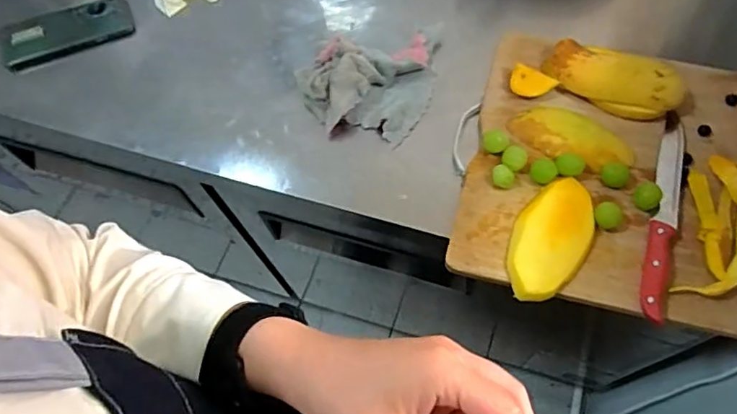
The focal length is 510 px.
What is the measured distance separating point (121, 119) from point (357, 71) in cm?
31.9

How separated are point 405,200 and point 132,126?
372 mm

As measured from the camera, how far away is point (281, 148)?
0.658 meters

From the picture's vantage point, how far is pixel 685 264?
52.3 centimetres

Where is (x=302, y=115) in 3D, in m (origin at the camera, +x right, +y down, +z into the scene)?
(-0.083, -0.118, 0.675)

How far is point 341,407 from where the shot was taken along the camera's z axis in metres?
0.255

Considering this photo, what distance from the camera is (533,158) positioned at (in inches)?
23.26

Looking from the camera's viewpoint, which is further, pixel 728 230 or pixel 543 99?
pixel 543 99

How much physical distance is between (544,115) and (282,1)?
0.415 meters

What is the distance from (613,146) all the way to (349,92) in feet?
1.062

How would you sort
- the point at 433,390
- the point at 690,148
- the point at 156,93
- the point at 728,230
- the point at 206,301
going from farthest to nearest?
the point at 156,93
the point at 690,148
the point at 728,230
the point at 206,301
the point at 433,390

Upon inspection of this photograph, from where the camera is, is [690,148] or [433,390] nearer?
[433,390]

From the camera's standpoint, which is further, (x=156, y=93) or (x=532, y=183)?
(x=156, y=93)

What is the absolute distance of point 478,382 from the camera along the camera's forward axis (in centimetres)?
24.0

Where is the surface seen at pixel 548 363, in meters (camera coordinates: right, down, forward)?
(0.372, 0.323, 1.019)

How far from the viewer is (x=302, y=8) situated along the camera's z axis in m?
0.749

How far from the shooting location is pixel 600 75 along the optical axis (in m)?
0.599

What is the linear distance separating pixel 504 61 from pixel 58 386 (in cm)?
58.7

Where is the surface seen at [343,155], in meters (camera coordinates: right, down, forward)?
(-0.029, -0.065, 0.649)

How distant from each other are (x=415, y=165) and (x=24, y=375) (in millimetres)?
467

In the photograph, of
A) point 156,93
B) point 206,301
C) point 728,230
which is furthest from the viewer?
point 156,93

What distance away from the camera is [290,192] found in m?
0.638

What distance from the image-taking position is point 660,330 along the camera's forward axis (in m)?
0.663
